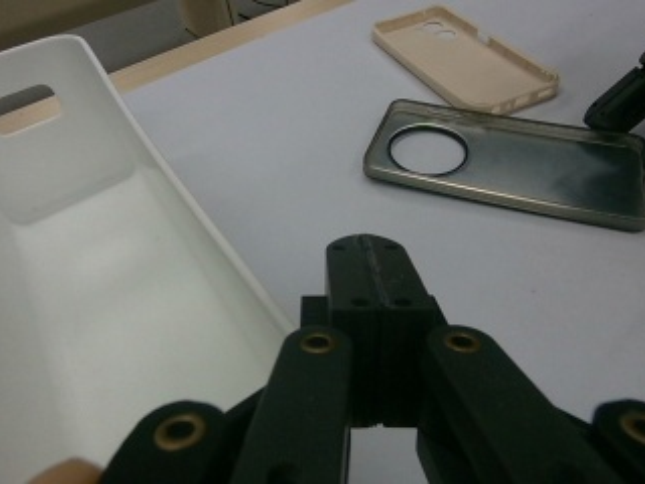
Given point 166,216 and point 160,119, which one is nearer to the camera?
point 166,216

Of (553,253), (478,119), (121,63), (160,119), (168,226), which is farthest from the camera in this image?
(121,63)

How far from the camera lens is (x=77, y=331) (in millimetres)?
229

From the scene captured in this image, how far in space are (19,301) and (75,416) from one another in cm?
8.4

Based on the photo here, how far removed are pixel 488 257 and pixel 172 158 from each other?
0.750ft

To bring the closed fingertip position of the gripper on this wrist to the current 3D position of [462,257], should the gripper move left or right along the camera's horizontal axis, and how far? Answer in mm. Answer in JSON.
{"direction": "right", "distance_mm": 66}

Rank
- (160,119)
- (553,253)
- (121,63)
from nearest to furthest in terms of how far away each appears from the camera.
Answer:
1. (553,253)
2. (160,119)
3. (121,63)

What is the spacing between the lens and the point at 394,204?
0.271m

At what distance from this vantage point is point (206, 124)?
0.347 meters

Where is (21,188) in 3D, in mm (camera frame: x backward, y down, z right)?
(-277, -34, -191)

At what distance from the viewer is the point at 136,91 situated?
0.392 meters

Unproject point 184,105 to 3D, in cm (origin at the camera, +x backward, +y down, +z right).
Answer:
(-36.9, -11.5, -11.6)

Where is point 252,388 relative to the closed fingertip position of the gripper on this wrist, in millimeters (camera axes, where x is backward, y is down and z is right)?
(-88, 60, -42)

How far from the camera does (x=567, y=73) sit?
34.9 centimetres

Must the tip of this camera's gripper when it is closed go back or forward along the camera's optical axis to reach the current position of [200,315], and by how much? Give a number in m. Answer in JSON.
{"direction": "forward", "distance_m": 0.116}

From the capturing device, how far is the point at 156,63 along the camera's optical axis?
475 mm

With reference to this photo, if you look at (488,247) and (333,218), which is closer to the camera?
(488,247)

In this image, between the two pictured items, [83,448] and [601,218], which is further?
[601,218]

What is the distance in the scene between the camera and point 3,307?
23.7 cm

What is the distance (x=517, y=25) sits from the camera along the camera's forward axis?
41.1 cm

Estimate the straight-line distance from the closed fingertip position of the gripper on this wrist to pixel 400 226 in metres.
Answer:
0.150

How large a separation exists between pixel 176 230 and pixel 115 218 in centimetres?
4.7

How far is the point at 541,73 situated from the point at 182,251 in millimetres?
304

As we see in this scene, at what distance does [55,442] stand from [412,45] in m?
0.395

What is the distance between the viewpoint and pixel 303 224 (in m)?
0.266

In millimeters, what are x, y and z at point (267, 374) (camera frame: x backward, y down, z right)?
(-205, 62, -26)

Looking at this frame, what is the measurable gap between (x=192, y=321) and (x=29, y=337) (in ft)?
0.280
